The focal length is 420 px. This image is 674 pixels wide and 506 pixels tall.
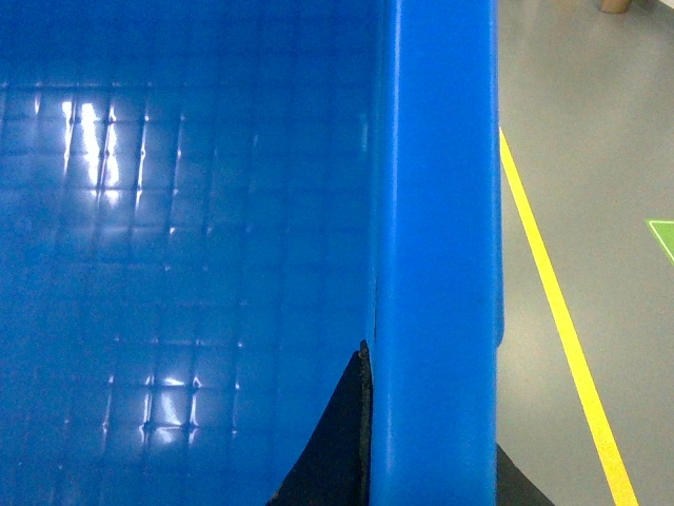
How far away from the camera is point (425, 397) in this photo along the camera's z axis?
6.1 cm

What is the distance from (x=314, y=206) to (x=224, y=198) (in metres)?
0.05

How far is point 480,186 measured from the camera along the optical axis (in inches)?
2.55

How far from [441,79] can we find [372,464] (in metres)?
0.06

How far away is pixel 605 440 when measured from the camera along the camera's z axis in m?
1.13

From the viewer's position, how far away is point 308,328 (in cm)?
21.6

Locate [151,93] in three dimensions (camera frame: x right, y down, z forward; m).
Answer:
(-0.111, -0.097, 0.241)

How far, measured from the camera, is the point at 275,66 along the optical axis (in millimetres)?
237

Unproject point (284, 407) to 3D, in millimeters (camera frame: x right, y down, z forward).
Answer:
(-30, 73, 210)

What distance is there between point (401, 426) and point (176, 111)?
9.22 inches

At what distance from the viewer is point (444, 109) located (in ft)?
0.22

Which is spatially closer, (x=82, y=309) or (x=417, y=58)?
(x=417, y=58)

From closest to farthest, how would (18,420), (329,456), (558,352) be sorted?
(329,456), (18,420), (558,352)

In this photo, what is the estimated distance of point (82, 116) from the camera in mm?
242

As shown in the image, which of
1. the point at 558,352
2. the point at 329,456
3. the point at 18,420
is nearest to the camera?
the point at 329,456

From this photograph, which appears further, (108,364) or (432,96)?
(108,364)

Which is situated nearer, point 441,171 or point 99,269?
point 441,171

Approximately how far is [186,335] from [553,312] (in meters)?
1.34

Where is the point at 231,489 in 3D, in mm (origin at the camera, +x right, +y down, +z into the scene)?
(-55, 111, 204)

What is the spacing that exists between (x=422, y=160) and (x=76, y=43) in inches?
10.59

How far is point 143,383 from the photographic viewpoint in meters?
0.22

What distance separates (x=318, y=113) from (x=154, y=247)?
11.6cm

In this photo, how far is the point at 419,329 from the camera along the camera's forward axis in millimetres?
63
